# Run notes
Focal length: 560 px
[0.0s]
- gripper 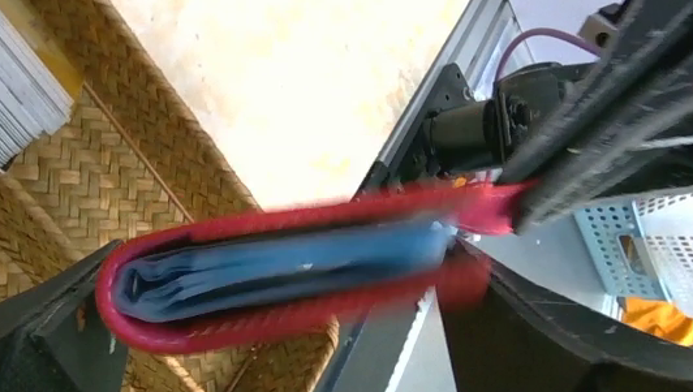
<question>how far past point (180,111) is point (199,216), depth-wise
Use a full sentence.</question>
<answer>The additional distance from the camera to point (199,216), beyond point (180,111), is 6.3 centimetres.</answer>
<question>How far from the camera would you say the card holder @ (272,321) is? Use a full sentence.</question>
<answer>The distance between the lens and the card holder @ (272,321) is 10.8 centimetres.</answer>
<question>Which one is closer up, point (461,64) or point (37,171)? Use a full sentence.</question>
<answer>Of point (37,171) and point (461,64), the one nearer the lens is point (37,171).</answer>
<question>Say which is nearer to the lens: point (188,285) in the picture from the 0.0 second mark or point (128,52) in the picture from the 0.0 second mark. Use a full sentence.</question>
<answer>Of point (188,285) in the picture from the 0.0 second mark and point (128,52) in the picture from the 0.0 second mark, nearest the camera position is point (188,285) in the picture from the 0.0 second mark.</answer>
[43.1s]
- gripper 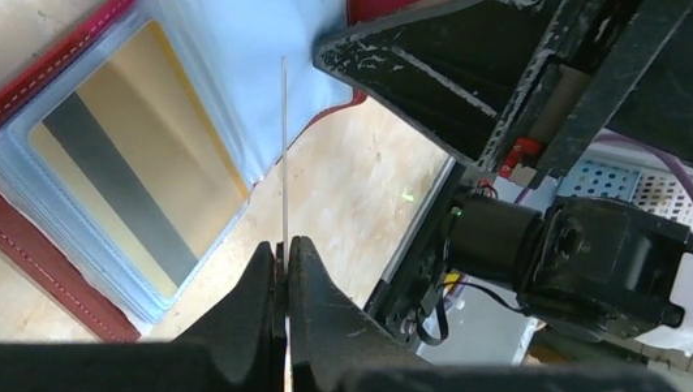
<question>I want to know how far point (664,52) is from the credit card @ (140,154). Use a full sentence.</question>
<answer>Point (664,52) and the credit card @ (140,154) sit about 15.9 centimetres from each other.</answer>
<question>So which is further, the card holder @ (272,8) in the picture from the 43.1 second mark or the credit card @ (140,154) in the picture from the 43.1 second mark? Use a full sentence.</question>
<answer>In terms of distance to the camera, between the card holder @ (272,8) in the picture from the 43.1 second mark and the credit card @ (140,154) in the picture from the 43.1 second mark the larger belongs to the card holder.</answer>
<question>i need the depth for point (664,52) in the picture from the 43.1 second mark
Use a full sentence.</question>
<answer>The camera's distance to point (664,52) in the picture from the 43.1 second mark comes out to 16.9 centimetres.</answer>
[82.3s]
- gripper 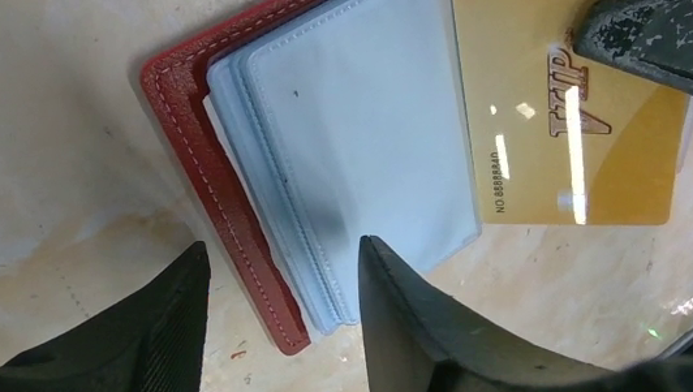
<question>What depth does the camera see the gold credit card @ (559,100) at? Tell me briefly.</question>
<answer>The depth of the gold credit card @ (559,100) is 15.7 centimetres.</answer>
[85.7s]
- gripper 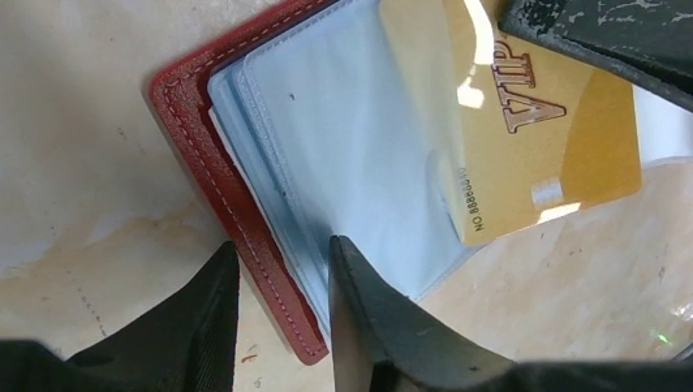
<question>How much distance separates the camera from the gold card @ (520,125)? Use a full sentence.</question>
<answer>The gold card @ (520,125) appears at a camera distance of 15.8 centimetres.</answer>
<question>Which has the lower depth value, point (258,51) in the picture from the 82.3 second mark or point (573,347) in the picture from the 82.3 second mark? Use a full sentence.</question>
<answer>Comparing point (258,51) in the picture from the 82.3 second mark and point (573,347) in the picture from the 82.3 second mark, the smaller distance from the camera belongs to point (258,51) in the picture from the 82.3 second mark.</answer>
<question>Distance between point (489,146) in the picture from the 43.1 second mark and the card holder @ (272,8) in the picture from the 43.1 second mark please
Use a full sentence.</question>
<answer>The actual distance between point (489,146) in the picture from the 43.1 second mark and the card holder @ (272,8) in the picture from the 43.1 second mark is close to 9.2 centimetres.</answer>
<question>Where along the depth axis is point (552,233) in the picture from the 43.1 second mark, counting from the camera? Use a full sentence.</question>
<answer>The camera sees point (552,233) in the picture from the 43.1 second mark at a depth of 38.6 centimetres.</answer>
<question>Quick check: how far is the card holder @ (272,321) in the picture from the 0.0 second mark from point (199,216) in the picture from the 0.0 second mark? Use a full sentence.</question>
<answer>As the crow flies, the card holder @ (272,321) in the picture from the 0.0 second mark to point (199,216) in the picture from the 0.0 second mark is 21.9 centimetres.</answer>
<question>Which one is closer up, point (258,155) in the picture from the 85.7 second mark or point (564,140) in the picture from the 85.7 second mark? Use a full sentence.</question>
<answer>Measured from the camera, the closer of point (258,155) in the picture from the 85.7 second mark and point (564,140) in the picture from the 85.7 second mark is point (258,155) in the picture from the 85.7 second mark.</answer>
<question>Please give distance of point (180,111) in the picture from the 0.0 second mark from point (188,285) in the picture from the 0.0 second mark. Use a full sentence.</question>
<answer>Point (188,285) in the picture from the 0.0 second mark lies at a distance from point (180,111) in the picture from the 0.0 second mark of about 16.5 centimetres.</answer>
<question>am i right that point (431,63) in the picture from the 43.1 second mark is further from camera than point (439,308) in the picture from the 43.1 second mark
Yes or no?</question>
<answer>No.</answer>
